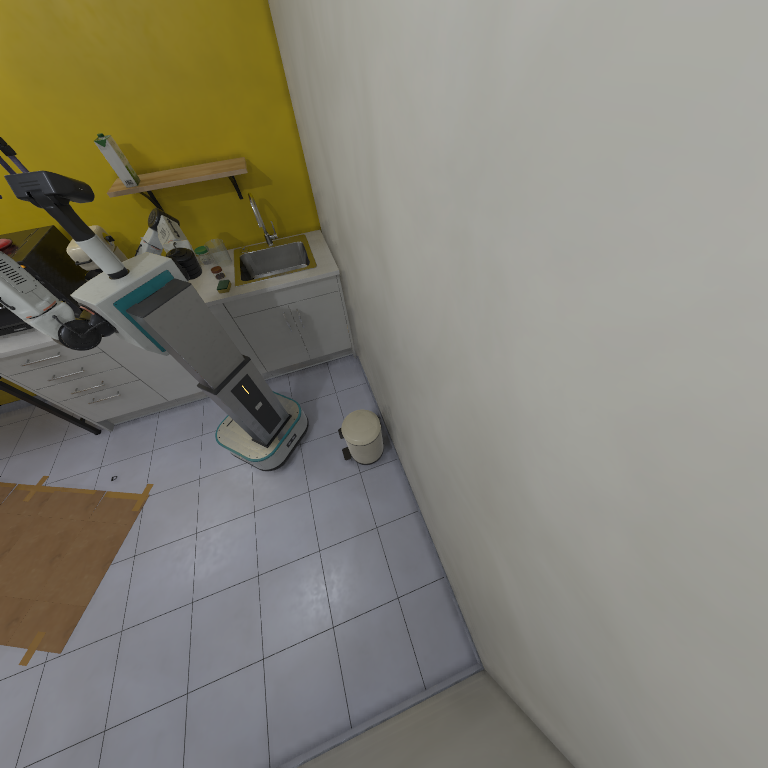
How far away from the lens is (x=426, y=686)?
1.281 m

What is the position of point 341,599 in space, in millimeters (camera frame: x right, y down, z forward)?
(-234, 1187, 1490)

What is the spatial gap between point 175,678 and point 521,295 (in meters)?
2.224

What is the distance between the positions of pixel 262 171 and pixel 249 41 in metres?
0.533

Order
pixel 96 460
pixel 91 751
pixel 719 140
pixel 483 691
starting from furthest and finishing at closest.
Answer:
pixel 96 460, pixel 91 751, pixel 483 691, pixel 719 140

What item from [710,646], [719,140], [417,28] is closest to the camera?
[719,140]

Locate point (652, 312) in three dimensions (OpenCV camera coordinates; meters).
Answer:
(0.195, -0.052, 0.197)

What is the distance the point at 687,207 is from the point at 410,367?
715 mm

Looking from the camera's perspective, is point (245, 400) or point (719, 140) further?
point (245, 400)

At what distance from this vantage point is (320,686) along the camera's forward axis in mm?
1300

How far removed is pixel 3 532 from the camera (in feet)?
5.885

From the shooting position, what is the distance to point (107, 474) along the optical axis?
1.994m

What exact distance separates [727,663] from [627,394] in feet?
0.760

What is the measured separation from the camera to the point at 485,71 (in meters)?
0.268

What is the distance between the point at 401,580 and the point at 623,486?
1.619 metres

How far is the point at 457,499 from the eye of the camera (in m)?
0.820

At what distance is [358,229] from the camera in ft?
3.174

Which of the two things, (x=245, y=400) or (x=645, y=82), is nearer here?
(x=645, y=82)

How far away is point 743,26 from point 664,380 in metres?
0.186

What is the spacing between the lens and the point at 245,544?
1.674 m

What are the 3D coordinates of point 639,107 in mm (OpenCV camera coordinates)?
(160, -174, 170)

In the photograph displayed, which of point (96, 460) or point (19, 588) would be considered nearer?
point (19, 588)

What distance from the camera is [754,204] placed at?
14.0 cm
